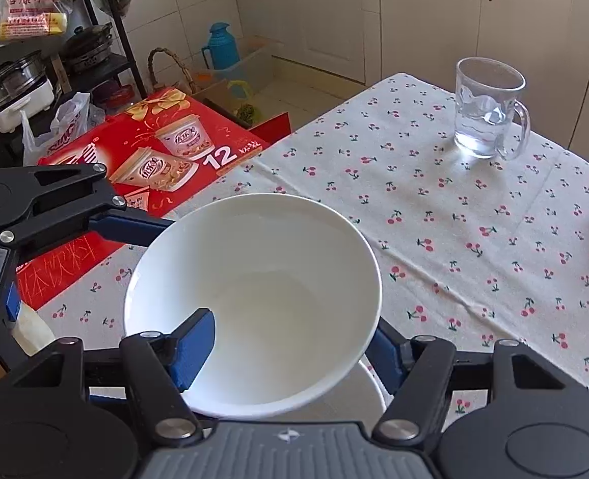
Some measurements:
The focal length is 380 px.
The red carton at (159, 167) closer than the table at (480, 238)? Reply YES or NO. NO.
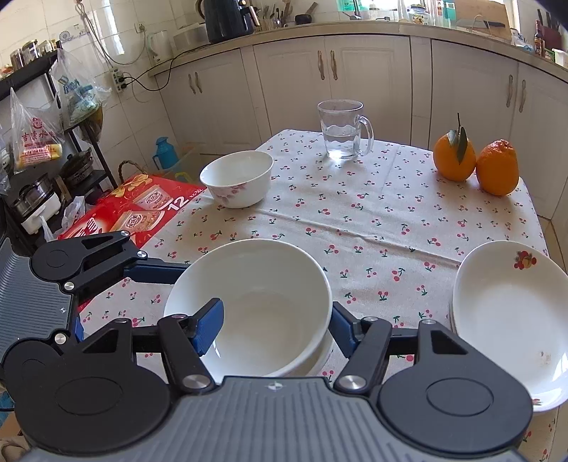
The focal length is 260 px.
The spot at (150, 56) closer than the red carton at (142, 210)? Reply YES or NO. NO.
